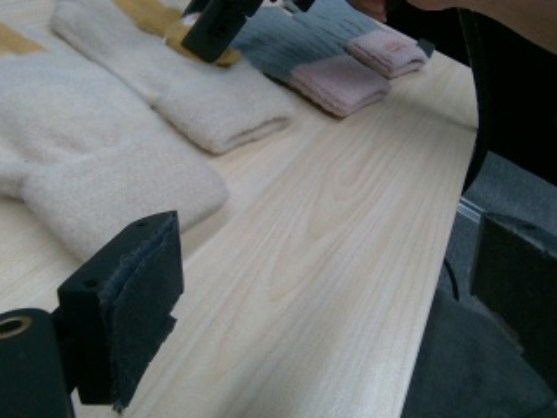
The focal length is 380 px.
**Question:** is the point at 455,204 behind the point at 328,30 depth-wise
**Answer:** No.

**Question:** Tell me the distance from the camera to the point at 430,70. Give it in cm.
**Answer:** About 38.5 cm.

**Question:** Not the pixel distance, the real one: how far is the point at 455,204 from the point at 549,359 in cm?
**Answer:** The distance is about 18.5 cm.

